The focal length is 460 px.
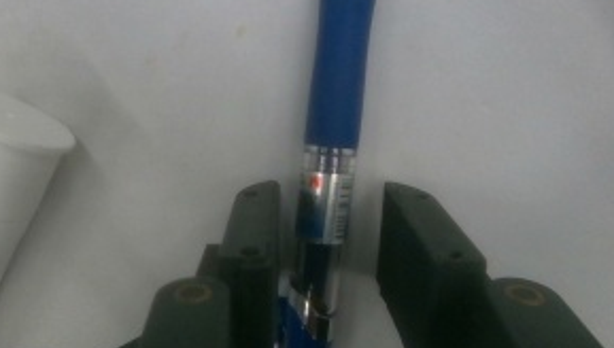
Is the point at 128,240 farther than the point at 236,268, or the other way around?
the point at 128,240

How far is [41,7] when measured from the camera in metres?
0.10

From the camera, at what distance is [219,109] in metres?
0.11

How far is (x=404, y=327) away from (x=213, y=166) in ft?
0.18

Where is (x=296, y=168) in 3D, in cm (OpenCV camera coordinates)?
(-0.3, -0.1, 10.8)

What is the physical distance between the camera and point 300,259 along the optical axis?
0.10m

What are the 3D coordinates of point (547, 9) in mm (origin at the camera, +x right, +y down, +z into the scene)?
(53, -36, 105)

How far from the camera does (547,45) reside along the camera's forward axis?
0.347 ft

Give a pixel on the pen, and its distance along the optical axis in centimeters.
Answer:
(338, 66), 9.6 centimeters

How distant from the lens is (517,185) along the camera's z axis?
4.32 inches

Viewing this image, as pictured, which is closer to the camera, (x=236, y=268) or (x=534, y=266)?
(x=236, y=268)

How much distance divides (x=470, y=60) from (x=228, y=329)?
0.264 feet

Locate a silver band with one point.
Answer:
(328, 200)

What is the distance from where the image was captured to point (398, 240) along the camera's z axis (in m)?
0.08

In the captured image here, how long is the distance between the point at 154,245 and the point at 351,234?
0.05 meters

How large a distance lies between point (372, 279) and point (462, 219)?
2.5 centimetres

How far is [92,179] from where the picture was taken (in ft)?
0.35

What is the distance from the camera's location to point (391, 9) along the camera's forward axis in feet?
0.34
